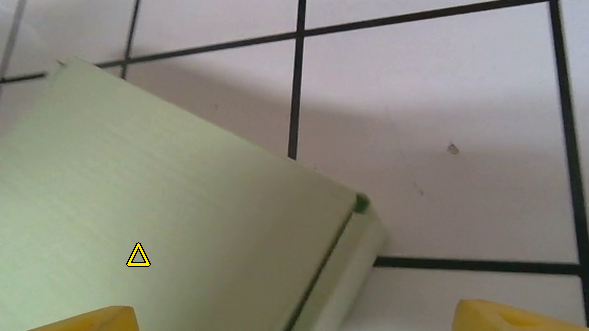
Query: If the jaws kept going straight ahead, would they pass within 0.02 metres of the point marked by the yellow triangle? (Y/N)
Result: N.
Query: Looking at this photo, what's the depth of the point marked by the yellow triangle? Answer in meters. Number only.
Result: 0.128
